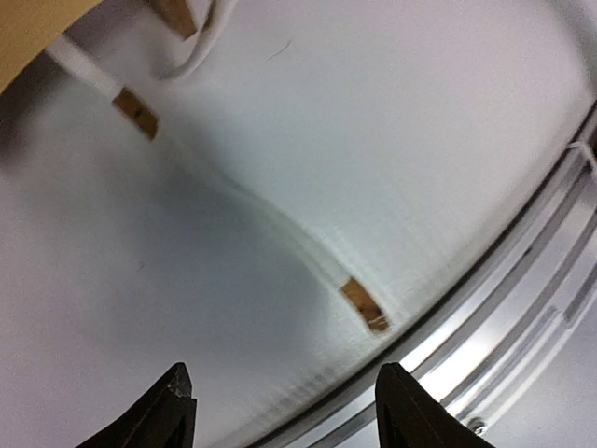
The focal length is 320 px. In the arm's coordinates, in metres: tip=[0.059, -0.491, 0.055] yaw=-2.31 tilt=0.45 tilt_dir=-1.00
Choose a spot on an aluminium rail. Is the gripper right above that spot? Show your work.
Aluminium rail: at (504, 317)
Going straight down, the gripper lands at: (276, 331)
Offset right in the image ≈ 0.122 m
Offset up in the image ≈ -0.001 m
Image right, in the arm's axes = (cos(yaw), sin(yaw)) = (cos(-2.31), sin(-2.31)) = (-0.674, -0.739)
Image up, in the arm's axes = (-sin(yaw), cos(yaw)) = (0.739, -0.674)
Move = offset right × image right + offset up × image up = 0.122 × (-0.674, -0.739) + (-0.001) × (0.739, -0.674) = (-0.083, -0.089) m
Goal = tip + move = (0.059, -0.491) + (-0.083, -0.089) = (-0.024, -0.580) m
Distance to move = √((-0.083)² + (-0.089)²) = 0.122 m
Lined up (within 0.02 m)? 0.122 ≥ 0.02, so no
